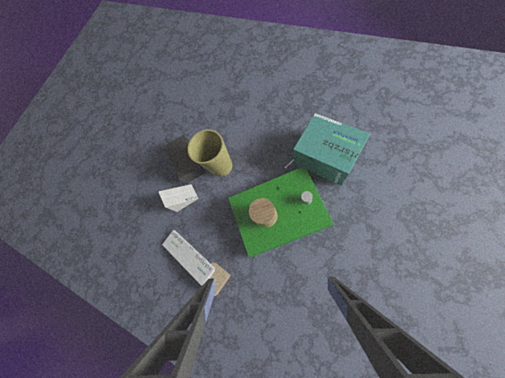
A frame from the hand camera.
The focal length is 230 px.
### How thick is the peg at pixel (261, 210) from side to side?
2.0 in

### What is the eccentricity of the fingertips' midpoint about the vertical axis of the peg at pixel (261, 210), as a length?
4.7 in

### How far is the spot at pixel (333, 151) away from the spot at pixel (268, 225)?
8.0 in

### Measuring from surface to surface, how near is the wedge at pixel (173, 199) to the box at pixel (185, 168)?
0.3 in

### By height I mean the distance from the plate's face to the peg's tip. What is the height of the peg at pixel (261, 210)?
2.2 in

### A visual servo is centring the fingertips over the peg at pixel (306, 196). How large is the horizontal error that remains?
5.8 in

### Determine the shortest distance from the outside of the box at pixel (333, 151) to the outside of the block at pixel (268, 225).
0.3 in

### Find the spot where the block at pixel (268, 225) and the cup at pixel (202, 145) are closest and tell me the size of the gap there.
2.8 in

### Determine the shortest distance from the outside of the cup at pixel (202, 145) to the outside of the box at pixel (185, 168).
0.5 in

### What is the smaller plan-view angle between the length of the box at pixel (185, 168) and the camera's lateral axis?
62 degrees

